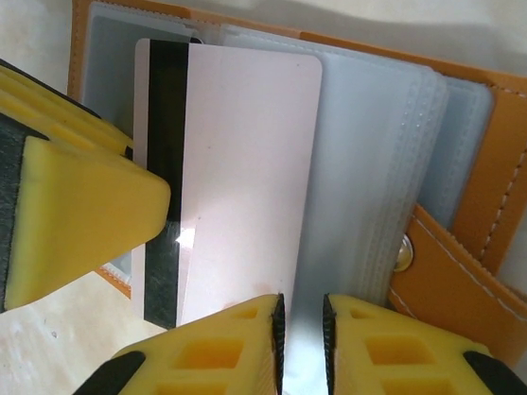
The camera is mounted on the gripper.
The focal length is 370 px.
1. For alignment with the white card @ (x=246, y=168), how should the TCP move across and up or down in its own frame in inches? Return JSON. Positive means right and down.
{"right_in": -0.6, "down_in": -1.3}
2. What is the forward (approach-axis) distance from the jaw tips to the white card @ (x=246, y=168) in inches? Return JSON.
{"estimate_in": 0.6}
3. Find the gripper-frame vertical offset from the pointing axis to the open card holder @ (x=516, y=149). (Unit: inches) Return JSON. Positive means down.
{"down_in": -1.8}
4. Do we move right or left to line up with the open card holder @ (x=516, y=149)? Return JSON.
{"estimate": "right"}
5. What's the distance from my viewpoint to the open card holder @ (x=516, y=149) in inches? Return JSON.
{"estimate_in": 2.8}
